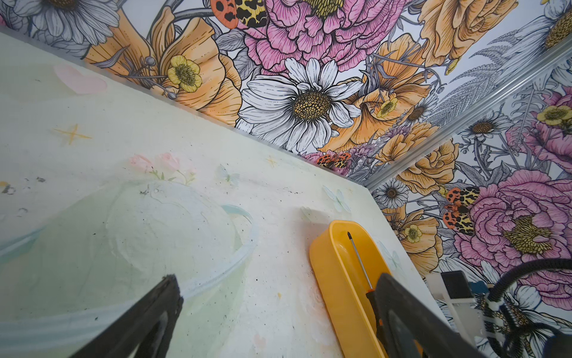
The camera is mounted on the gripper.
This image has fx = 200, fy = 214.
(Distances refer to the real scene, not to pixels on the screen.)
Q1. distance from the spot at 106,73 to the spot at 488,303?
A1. Approximately 0.628 meters.

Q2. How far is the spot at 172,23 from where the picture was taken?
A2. Approximately 0.312 meters.

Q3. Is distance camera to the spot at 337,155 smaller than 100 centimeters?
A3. Yes.

